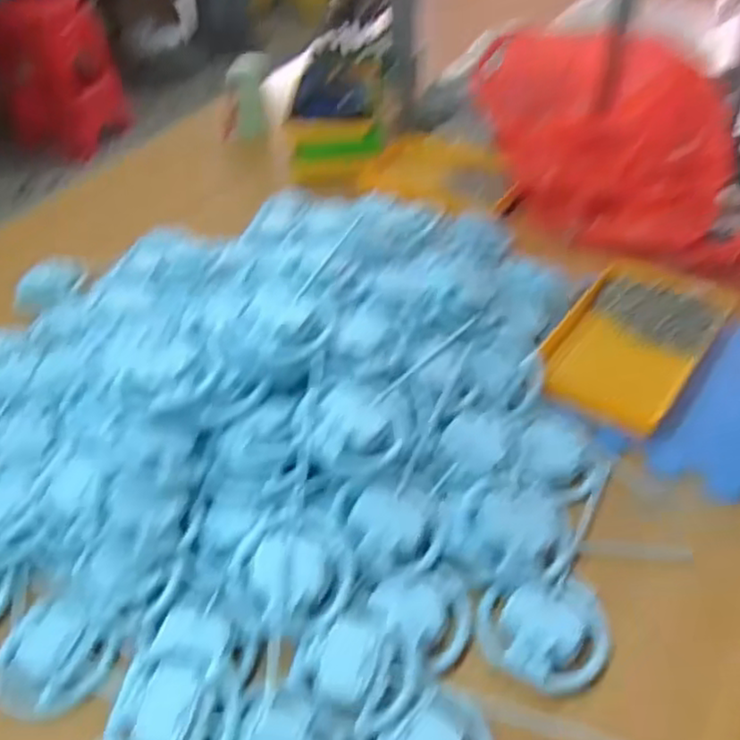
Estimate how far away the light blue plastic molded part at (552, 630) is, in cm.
58.4
